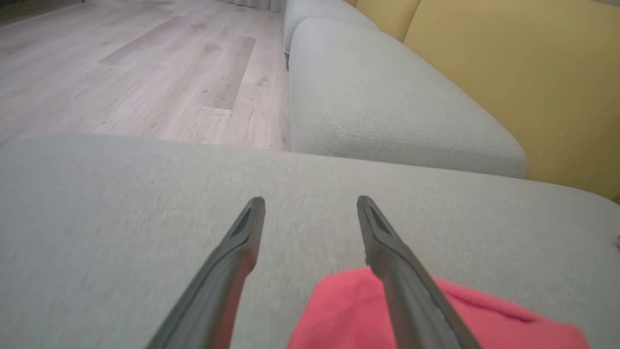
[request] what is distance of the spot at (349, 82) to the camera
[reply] Approximately 24.0 in.
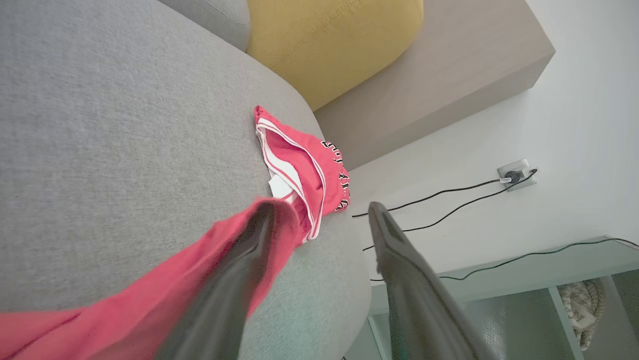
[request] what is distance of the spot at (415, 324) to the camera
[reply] Approximately 2.6 in.
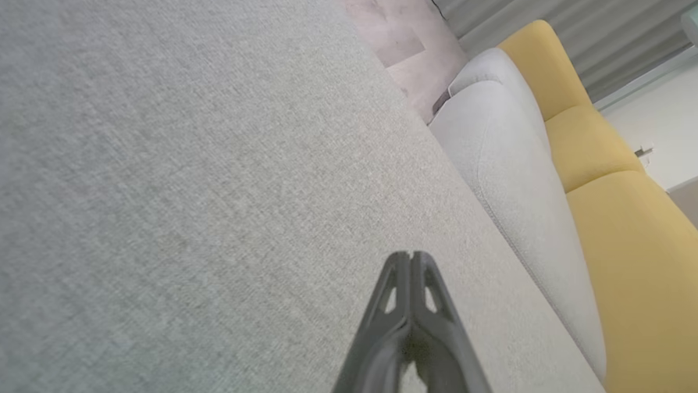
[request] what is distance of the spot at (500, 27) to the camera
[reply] Approximately 131.7 in.
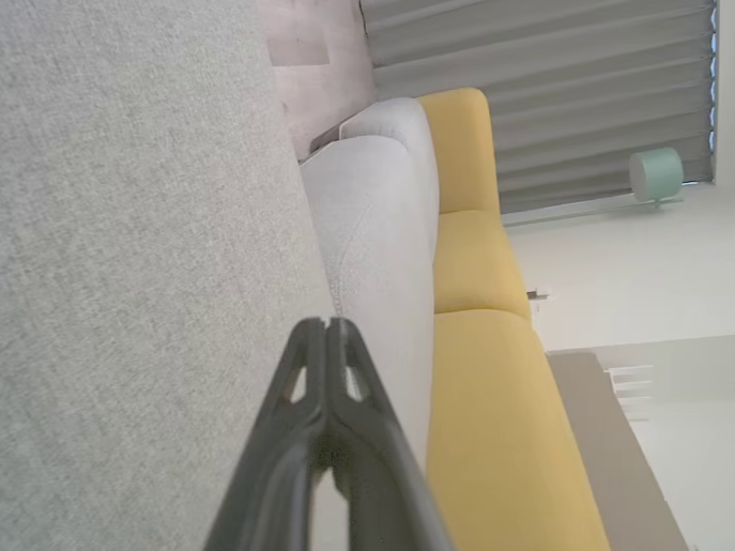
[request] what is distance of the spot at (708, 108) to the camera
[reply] Approximately 135.1 in.
